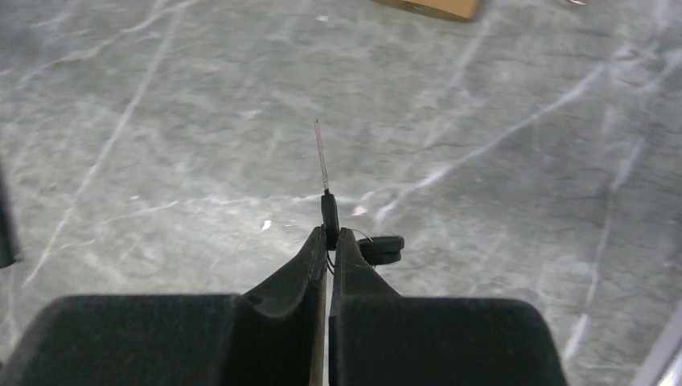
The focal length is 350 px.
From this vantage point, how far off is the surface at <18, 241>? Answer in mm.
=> 352
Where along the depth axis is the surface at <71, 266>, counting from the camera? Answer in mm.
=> 336
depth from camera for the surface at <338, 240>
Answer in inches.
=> 4.9
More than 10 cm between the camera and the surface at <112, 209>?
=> Yes.
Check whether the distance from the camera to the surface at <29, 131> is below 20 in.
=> Yes.
